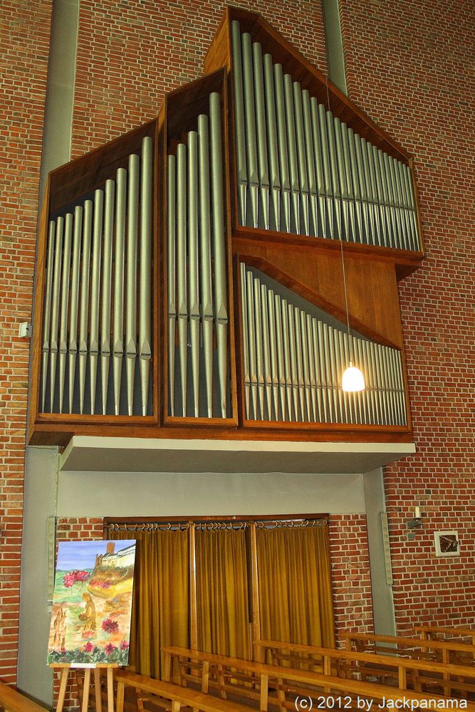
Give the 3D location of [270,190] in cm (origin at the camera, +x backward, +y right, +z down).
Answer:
(-748, 36, -178)

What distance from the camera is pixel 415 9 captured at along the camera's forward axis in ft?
35.2

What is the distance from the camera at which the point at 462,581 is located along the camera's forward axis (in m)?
8.52

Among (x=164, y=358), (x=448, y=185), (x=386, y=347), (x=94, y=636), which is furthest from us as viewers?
(x=448, y=185)

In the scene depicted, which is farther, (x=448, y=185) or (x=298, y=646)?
(x=448, y=185)

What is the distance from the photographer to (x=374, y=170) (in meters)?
8.36

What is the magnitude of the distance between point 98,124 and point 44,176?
1.00 meters

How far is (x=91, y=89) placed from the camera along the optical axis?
8406mm

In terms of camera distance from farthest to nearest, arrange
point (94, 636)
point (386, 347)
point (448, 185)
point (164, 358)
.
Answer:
point (448, 185) → point (386, 347) → point (164, 358) → point (94, 636)

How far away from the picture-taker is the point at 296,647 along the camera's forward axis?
5.85 meters

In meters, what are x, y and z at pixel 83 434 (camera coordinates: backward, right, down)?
(-6.00, -1.33, 0.68)

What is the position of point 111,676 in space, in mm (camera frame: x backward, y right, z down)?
(-5336, -966, 2460)

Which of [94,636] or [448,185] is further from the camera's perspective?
[448,185]

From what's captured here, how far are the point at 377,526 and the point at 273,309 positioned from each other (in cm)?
313

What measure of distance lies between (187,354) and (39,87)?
3.88 metres

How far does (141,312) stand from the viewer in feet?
21.0

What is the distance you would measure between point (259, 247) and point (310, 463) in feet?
7.89

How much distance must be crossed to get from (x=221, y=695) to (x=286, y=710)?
1.84ft

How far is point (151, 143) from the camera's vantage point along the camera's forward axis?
7059mm

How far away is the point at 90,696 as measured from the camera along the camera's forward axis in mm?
6465

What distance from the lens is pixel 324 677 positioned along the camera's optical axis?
4.46 m

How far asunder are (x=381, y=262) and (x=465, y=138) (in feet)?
12.0

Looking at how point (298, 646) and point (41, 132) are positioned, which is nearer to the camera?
point (298, 646)
